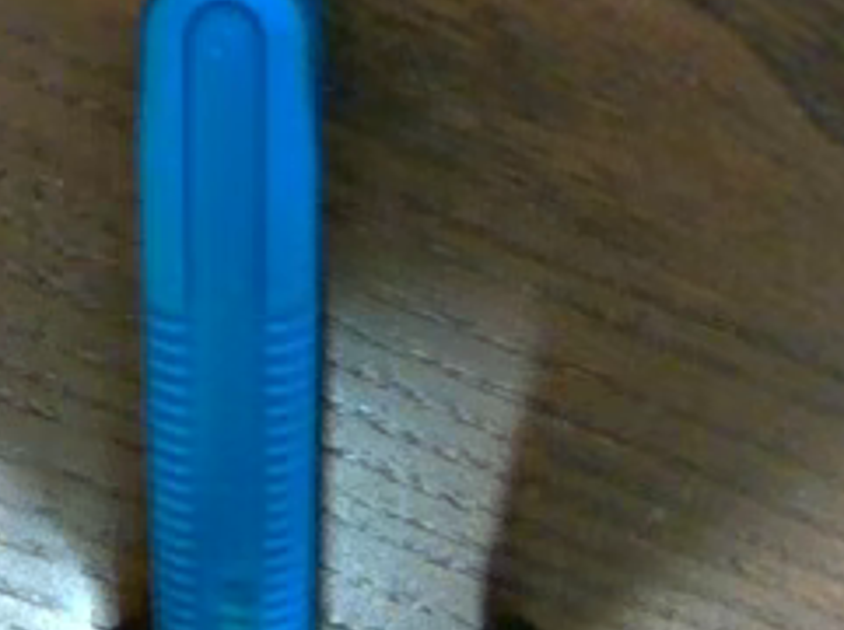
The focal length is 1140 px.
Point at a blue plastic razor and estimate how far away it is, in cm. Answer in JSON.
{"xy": [229, 33], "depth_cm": 6.4}
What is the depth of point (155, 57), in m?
0.066
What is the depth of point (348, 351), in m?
0.082
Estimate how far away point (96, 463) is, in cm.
8.6
